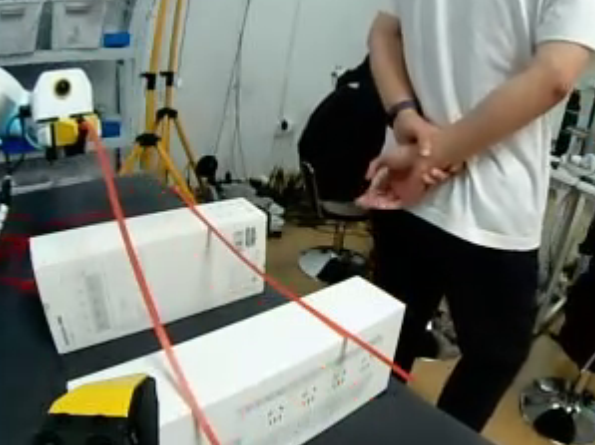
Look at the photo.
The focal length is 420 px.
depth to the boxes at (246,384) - 26.0 cm
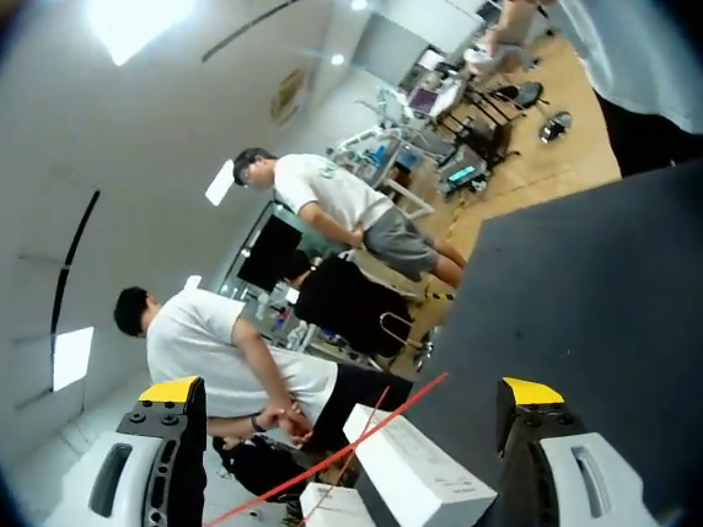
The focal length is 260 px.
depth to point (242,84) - 210.0 cm
